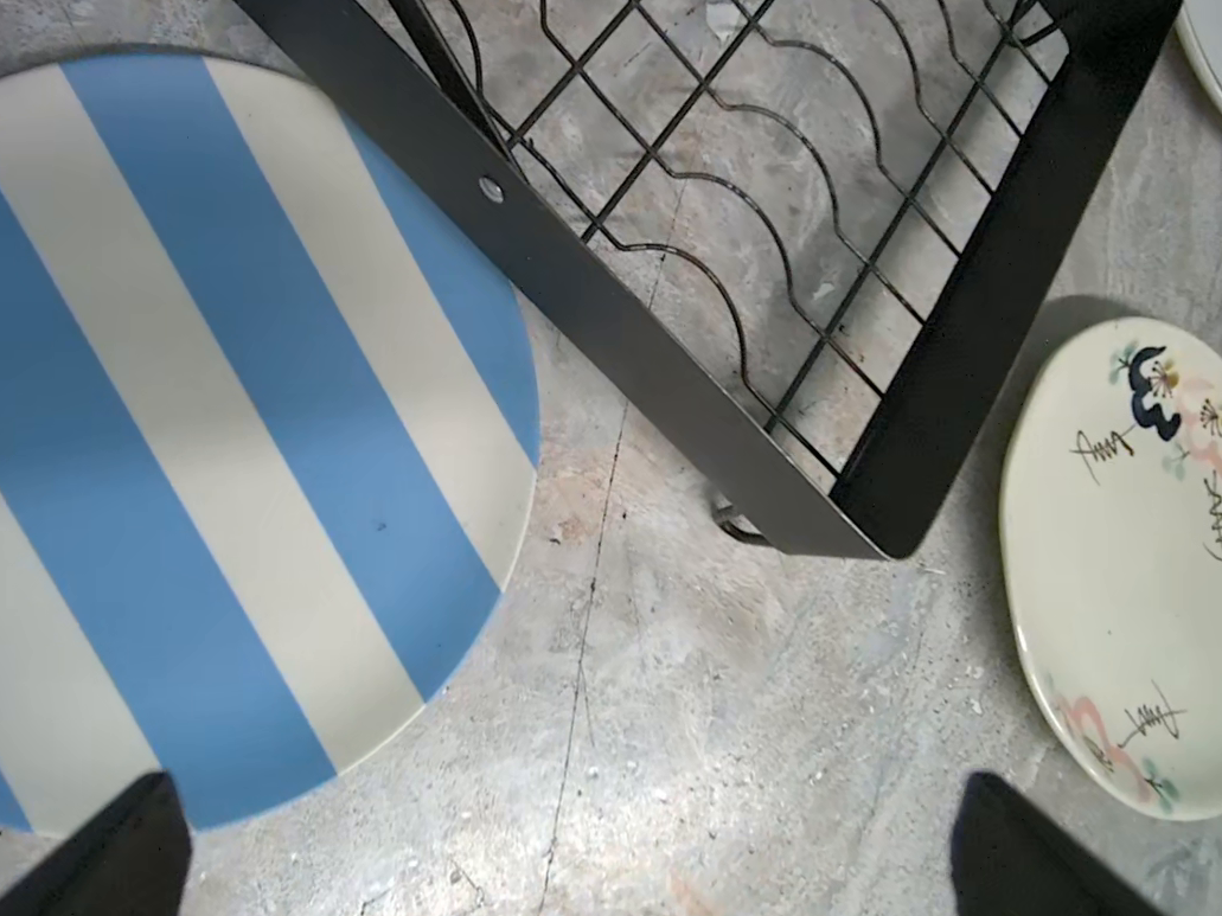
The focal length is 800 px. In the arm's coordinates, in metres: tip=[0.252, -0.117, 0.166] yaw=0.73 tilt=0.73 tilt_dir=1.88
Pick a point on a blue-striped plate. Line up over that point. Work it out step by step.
Blue-striped plate: pixel (129, 442)
Spot straight below the gripper: (380, 637)
Offset right in the picture ~ -0.070 m
Offset up in the picture ~ 0.052 m
Picture right, in the arm's axes = (cos(yaw), sin(yaw)) = (cos(0.73), sin(0.73)) = (0.745, 0.667)
Picture up, in the arm's axes = (-sin(yaw), cos(yaw)) = (-0.667, 0.745)
Move = offset right * picture right + offset up * picture up = -0.070 * (0.745, 0.667) + 0.052 * (-0.667, 0.745) = (-0.087, -0.008) m
New position = tip + move = (0.252, -0.117) + (-0.087, -0.008) = (0.165, -0.125) m
Distance to move = sqrt((-0.087)**2 + (-0.008)**2) = 0.087 m
Lined up to begin with (within 0.02 m)? 0.087 >= 0.02, so no
